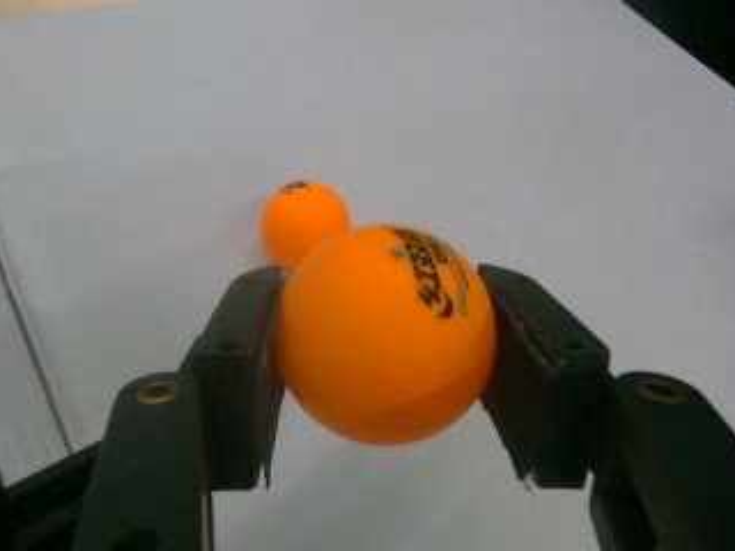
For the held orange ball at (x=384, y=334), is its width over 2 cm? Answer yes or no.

Yes

